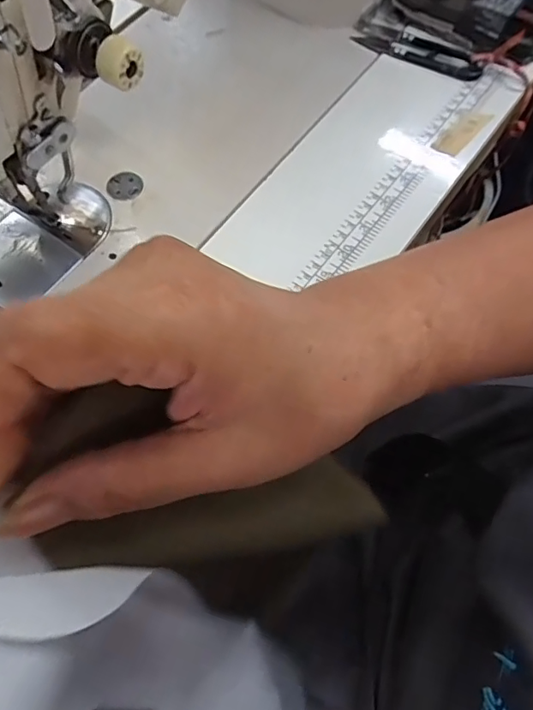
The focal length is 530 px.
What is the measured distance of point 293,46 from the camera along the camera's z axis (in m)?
0.435

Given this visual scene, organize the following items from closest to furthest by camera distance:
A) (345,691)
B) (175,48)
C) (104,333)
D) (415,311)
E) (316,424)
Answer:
(104,333), (316,424), (415,311), (345,691), (175,48)

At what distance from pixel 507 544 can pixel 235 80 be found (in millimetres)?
369

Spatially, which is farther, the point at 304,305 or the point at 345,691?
the point at 345,691

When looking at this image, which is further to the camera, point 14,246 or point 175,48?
point 175,48

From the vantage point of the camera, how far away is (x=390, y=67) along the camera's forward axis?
42.0cm

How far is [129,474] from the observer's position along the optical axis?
145 millimetres

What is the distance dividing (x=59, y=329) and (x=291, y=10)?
43.8 cm

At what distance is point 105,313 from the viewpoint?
121 millimetres

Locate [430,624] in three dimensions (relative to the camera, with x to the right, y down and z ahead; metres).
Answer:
(0.091, 0.150, 0.293)

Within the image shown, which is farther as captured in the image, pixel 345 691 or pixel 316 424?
pixel 345 691

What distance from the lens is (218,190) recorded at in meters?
0.384

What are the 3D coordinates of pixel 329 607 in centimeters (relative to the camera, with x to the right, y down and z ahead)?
(4.2, 17.0, 35.2)

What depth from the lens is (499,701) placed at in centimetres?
20.8

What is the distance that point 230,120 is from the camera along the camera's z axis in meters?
0.406

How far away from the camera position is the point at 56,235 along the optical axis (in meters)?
0.348

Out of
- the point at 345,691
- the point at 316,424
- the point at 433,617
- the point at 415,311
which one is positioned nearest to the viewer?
the point at 316,424

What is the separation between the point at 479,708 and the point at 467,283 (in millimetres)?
176

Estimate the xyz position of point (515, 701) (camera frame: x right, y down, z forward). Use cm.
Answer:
(9.5, 13.3, 20.2)

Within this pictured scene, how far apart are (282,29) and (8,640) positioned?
0.460 metres

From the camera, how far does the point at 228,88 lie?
41.2 centimetres

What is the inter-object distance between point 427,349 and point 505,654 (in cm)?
13.4

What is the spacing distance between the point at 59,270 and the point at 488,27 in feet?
1.204
